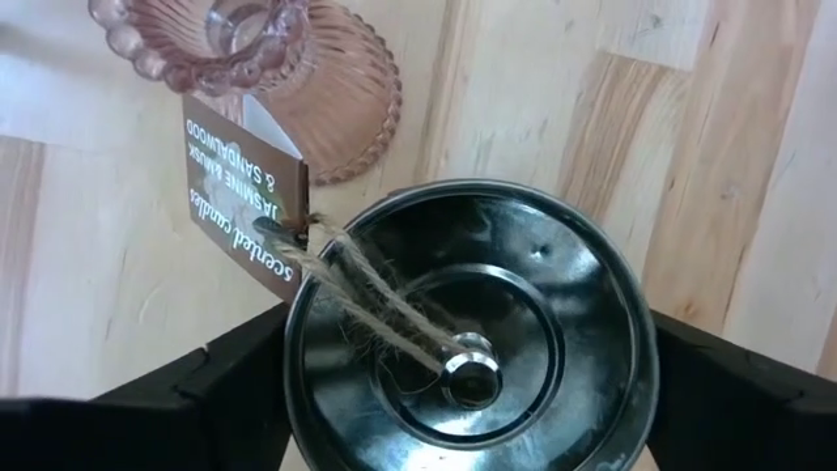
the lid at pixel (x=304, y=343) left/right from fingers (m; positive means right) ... -0.033
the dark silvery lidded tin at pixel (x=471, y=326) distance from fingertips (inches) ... 0.9
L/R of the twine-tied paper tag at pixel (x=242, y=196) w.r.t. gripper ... left
